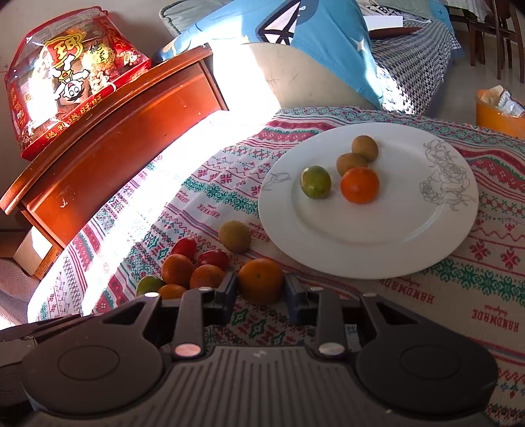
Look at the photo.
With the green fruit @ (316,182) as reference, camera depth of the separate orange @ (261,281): closer.
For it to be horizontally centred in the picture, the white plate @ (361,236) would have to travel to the left.
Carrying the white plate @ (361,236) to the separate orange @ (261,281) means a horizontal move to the left in the frame.
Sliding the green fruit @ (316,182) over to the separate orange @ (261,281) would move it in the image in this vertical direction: down.
